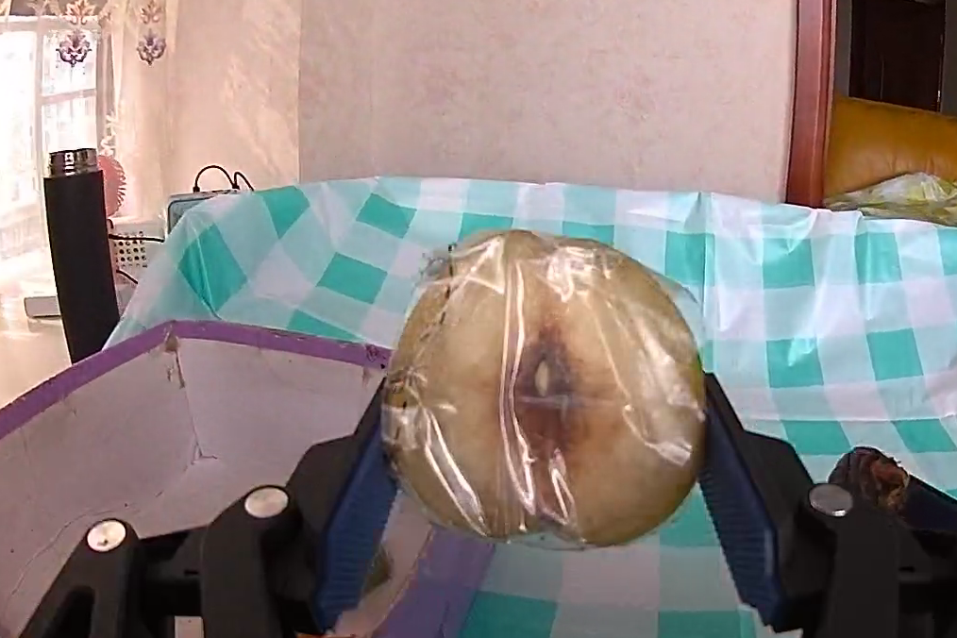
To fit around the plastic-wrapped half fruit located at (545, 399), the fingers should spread 5.8 centimeters.
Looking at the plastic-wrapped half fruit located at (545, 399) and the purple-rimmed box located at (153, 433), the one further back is the purple-rimmed box.
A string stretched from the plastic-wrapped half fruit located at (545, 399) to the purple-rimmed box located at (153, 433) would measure 37.6 centimeters.
